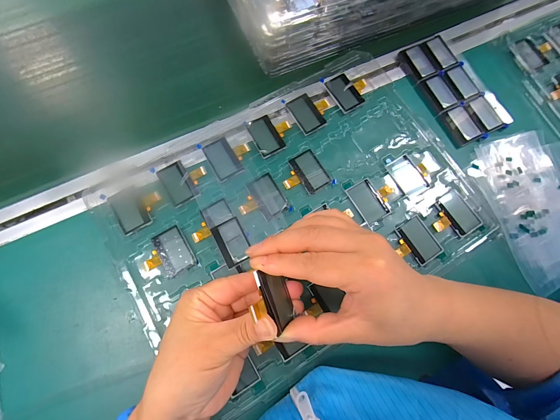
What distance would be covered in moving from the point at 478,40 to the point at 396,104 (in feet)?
0.53

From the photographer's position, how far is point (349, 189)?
295mm

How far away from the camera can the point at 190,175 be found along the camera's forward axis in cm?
29.1

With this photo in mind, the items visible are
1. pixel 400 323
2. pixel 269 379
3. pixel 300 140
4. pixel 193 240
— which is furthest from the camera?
pixel 300 140

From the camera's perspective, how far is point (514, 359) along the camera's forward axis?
0.656ft

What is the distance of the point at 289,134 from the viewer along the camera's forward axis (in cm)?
30.8

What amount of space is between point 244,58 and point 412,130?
0.23m

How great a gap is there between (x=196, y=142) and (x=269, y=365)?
24.2 centimetres

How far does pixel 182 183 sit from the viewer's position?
287mm

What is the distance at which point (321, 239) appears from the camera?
0.574 ft

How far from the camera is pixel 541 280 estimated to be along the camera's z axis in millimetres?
279

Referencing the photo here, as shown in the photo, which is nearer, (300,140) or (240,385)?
(240,385)

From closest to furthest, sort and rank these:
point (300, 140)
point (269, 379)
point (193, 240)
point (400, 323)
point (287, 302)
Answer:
point (400, 323) < point (287, 302) < point (269, 379) < point (193, 240) < point (300, 140)

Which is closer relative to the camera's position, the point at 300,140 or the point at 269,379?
the point at 269,379

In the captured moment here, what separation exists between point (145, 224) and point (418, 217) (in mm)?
291

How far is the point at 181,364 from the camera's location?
0.18 m

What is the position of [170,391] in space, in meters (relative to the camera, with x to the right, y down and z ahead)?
(-0.071, 0.117, 0.171)

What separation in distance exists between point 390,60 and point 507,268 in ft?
0.91

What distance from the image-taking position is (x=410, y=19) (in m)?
0.34

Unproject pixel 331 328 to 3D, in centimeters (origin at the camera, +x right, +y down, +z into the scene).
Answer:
(3.4, 7.9, 17.7)

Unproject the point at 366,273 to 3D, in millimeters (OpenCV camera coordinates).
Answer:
(52, 38, 159)

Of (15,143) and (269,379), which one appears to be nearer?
(269,379)

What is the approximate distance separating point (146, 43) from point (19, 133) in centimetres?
19.3
